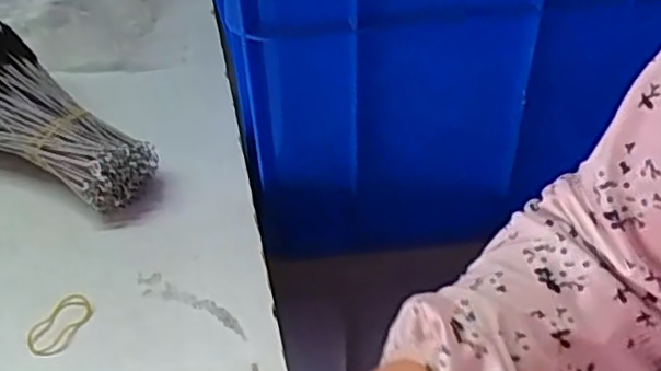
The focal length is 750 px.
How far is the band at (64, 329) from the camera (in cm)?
46.0
